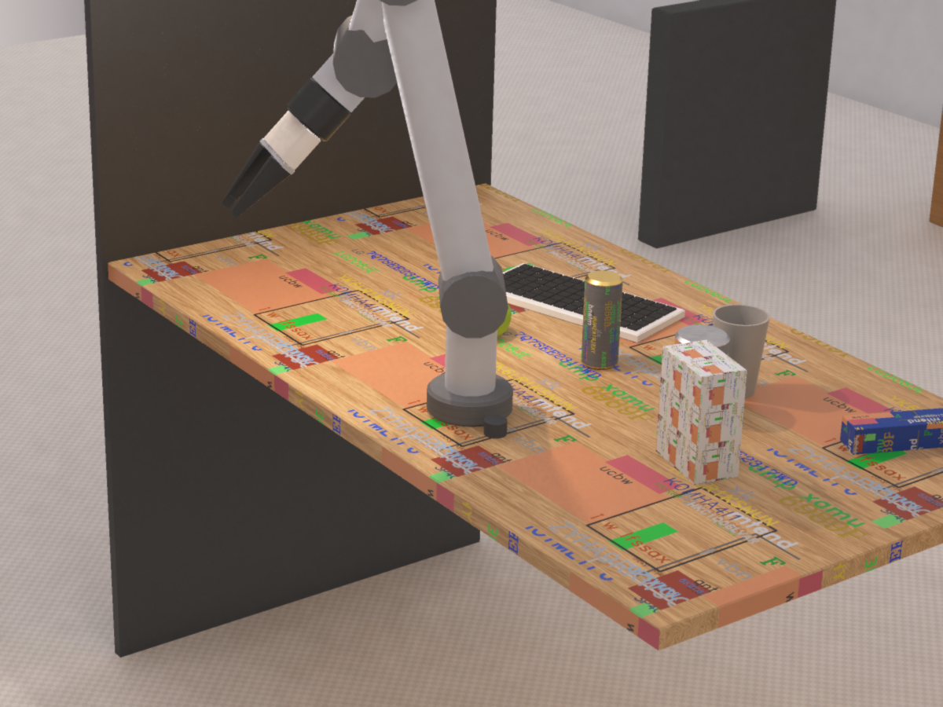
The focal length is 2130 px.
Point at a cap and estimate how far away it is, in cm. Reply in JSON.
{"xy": [495, 426], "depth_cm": 279.6}
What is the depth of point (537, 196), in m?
5.895
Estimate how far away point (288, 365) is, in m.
3.004
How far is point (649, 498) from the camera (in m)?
2.656
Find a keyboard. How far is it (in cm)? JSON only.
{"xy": [569, 302], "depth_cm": 320.7}
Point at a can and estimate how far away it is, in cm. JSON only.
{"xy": [601, 320], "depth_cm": 298.4}
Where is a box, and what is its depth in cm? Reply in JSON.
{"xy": [701, 411], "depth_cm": 265.3}
